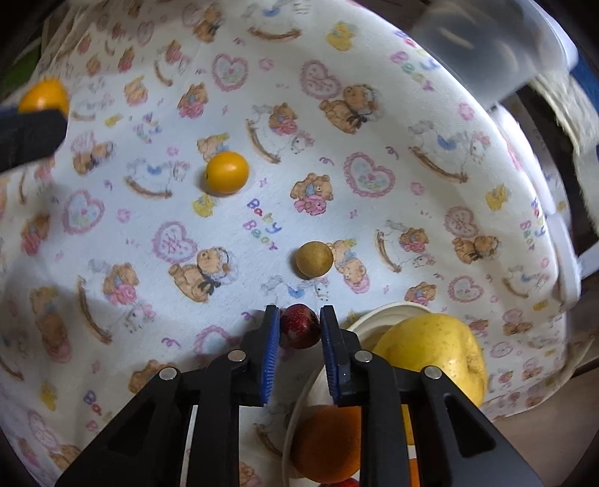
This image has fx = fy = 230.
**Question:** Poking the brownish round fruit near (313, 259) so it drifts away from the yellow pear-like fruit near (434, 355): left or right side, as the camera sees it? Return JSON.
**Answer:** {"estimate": "right"}

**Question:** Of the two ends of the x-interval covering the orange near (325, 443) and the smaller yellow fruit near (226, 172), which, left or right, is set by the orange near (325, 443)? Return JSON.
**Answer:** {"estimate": "right"}

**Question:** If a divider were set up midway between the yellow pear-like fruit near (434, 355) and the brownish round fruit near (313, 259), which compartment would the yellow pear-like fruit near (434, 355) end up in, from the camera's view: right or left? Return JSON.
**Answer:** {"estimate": "right"}

